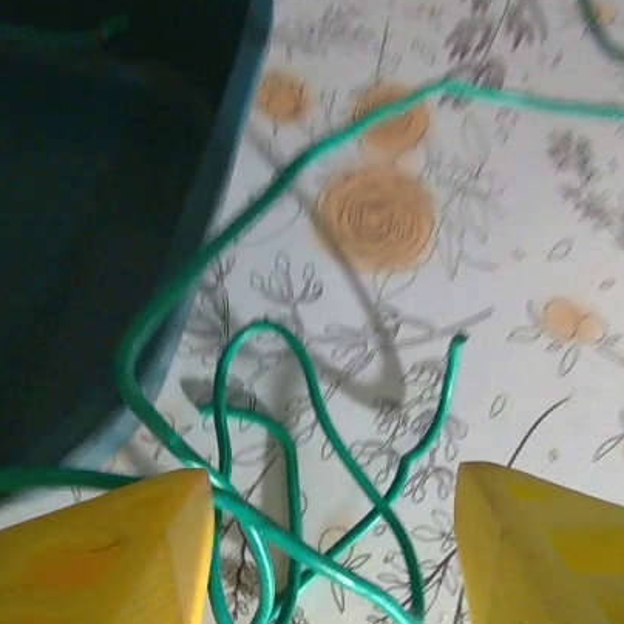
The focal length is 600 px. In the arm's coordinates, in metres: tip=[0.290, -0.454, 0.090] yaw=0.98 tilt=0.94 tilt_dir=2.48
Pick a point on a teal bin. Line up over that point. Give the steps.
Teal bin: at (11, 209)
Where the gripper would land: (312, 532)
Offset right in the picture ≈ -0.089 m
Offset up in the picture ≈ 0.088 m
Picture right, in the arm's axes = (cos(yaw), sin(yaw)) = (cos(0.98), sin(0.98)) = (0.557, 0.830)
Picture up, in the arm's axes = (-sin(yaw), cos(yaw)) = (-0.830, 0.557)
Move = offset right × picture right + offset up × picture up = -0.089 × (0.557, 0.830) + 0.088 × (-0.830, 0.557) = (-0.123, -0.025) m
Goal = tip + move = (0.290, -0.454) + (-0.123, -0.025) = (0.167, -0.479) m
Distance to move = √((-0.123)² + (-0.025)²) = 0.126 m
Lined up before moving (within 0.02 m)? 0.126 ≥ 0.02, so no
